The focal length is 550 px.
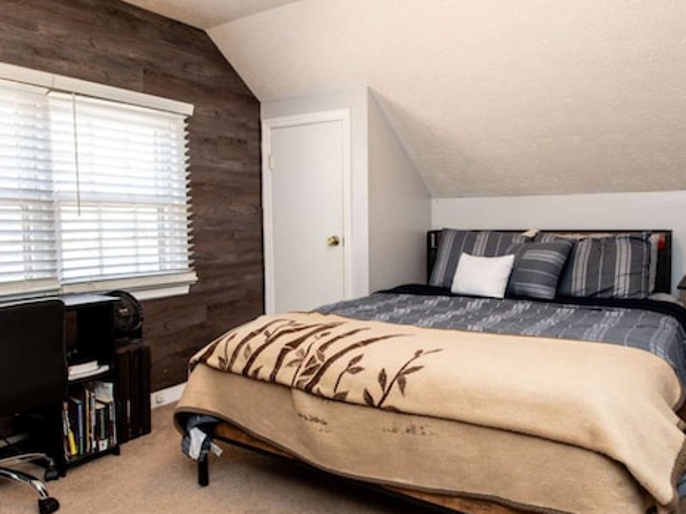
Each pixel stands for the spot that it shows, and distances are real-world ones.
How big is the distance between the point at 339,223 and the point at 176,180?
1063mm

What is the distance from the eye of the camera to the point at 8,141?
2726 millimetres

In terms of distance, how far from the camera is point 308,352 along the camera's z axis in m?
2.01

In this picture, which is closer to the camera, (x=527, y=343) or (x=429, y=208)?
(x=527, y=343)

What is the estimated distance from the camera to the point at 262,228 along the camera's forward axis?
4.05m

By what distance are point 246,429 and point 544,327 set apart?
130cm

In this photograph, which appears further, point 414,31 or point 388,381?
point 414,31

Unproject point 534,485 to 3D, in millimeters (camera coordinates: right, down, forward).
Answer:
(523, 623, 1474)

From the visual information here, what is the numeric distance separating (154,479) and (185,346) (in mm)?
1176

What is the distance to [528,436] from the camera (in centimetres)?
149

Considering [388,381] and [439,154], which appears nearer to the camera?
[388,381]

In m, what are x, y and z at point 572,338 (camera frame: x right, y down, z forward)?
(0.88, 0.31, 2.06)

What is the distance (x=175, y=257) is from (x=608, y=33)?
8.96ft

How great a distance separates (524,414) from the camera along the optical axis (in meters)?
1.49

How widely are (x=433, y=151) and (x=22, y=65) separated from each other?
8.05ft

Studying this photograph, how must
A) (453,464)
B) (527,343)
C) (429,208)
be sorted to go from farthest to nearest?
(429,208)
(527,343)
(453,464)

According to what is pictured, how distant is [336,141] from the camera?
367 cm

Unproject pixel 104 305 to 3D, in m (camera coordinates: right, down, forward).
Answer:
(-1.16, 0.23, 2.73)

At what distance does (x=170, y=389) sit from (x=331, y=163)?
1.78 meters

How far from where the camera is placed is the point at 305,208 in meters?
3.84

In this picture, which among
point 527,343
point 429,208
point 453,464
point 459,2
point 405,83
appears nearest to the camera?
point 453,464

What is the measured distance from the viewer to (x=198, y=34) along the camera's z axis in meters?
3.60

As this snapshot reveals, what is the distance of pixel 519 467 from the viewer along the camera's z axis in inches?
58.9
